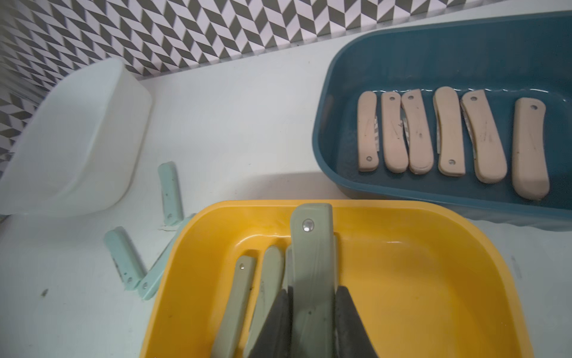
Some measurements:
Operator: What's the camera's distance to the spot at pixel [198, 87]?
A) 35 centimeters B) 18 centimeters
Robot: A) 35 centimeters
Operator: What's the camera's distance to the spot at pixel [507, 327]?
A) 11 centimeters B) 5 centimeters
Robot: A) 11 centimeters
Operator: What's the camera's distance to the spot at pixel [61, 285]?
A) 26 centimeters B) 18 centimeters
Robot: A) 26 centimeters
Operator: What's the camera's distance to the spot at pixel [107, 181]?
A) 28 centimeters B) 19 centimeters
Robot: A) 28 centimeters
